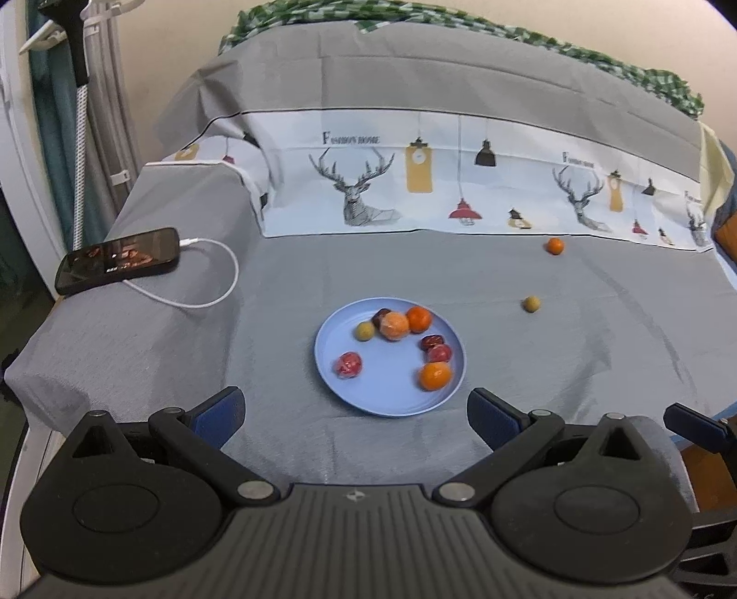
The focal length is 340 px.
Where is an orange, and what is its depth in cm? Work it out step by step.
Location: (436, 375)
Edge pixels: (418, 376), (452, 376)
Size in pixels = 452 - 418 = 34 px
Physical size ≈ 4.3 cm
Depth = focal length * physical size / size in pixels = 340 * 4.3 / 34 = 43.0 cm
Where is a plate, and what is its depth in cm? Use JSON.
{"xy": [387, 387], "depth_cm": 42.4}
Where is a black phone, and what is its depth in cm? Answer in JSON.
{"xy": [152, 252], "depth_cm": 33.7}
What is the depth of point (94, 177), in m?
0.654
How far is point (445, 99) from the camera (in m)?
0.660
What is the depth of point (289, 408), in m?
0.399
